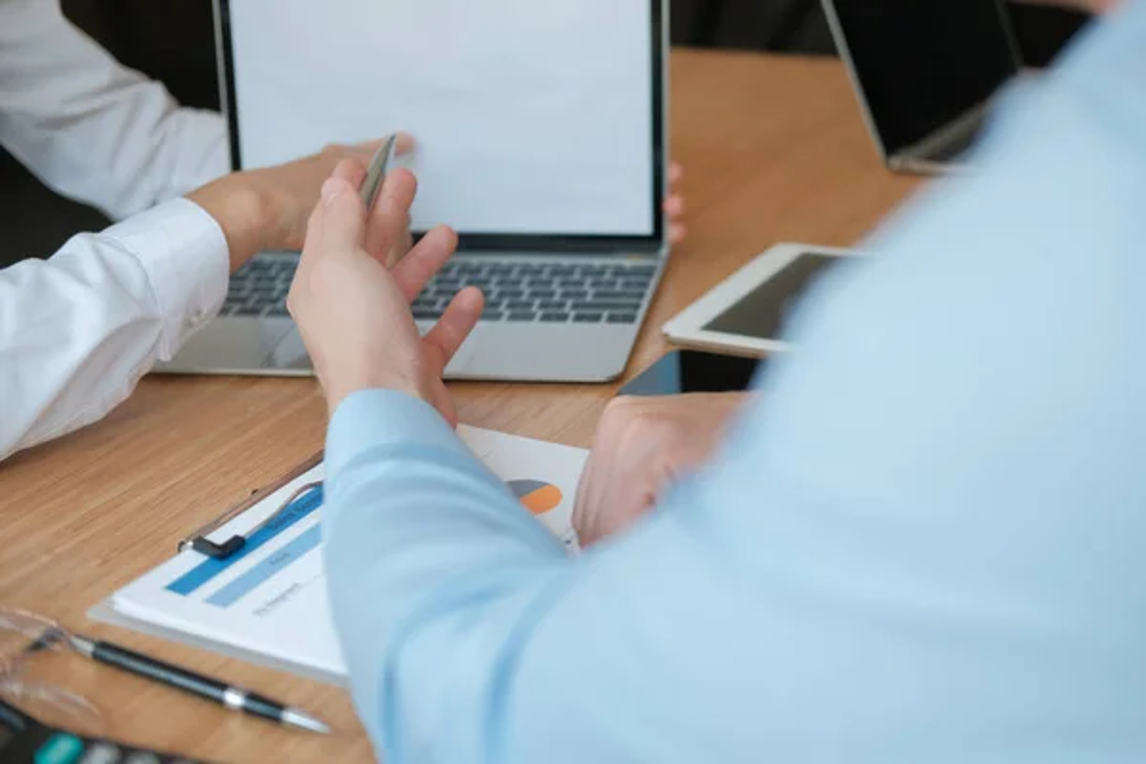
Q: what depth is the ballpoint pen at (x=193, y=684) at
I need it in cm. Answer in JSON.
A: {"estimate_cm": 99.6}
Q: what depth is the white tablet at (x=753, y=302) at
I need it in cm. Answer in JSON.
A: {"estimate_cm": 140.6}
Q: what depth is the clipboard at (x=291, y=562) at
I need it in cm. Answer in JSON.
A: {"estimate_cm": 107.3}
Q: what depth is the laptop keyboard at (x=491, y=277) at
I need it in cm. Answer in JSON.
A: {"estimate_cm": 143.7}
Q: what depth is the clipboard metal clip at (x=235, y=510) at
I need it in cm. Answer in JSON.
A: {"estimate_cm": 112.1}
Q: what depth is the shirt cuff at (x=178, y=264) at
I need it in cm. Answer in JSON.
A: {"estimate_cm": 126.5}
